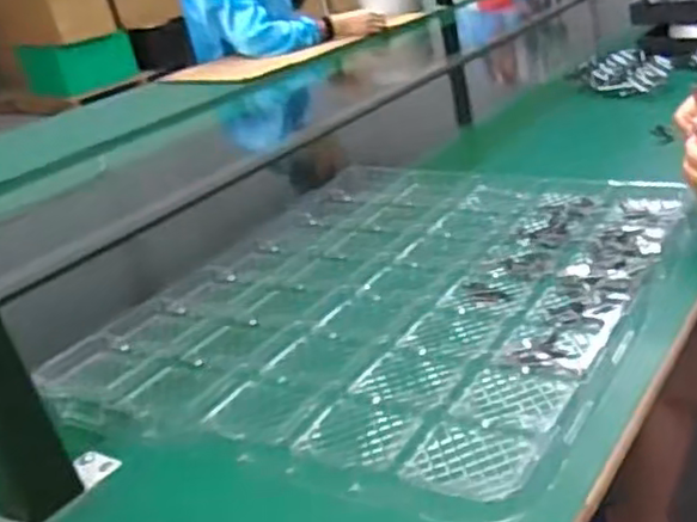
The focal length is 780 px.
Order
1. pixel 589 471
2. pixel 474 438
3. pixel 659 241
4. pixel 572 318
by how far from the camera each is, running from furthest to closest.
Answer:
pixel 659 241, pixel 572 318, pixel 474 438, pixel 589 471

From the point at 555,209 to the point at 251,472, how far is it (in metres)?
0.458

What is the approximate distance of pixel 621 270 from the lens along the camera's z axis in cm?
69.9

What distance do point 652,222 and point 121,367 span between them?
53.1 centimetres

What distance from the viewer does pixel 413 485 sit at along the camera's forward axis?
0.528m

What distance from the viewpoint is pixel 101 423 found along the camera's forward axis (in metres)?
0.687

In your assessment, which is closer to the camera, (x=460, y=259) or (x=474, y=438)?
(x=474, y=438)

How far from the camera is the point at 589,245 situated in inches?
30.02

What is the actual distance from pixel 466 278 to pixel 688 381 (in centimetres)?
52.6

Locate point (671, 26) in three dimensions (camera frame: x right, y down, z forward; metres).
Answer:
(0.601, -0.440, 1.364)

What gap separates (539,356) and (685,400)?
59.7 cm

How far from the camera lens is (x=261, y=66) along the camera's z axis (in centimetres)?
221.5

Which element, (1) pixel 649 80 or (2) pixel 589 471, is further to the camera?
(1) pixel 649 80

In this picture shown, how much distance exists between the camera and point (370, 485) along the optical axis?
539 millimetres

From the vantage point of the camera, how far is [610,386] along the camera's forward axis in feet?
1.851

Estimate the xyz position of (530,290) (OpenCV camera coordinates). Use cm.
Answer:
(17.1, 2.9, 71.4)

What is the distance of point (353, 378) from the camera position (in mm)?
651

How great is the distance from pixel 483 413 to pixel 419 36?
1.919 meters

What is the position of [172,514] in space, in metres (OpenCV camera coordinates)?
(-0.110, 0.166, 0.550)

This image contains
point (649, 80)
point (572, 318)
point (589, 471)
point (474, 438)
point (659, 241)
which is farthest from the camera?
point (649, 80)

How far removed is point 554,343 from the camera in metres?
0.630

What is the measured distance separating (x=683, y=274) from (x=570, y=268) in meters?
0.107
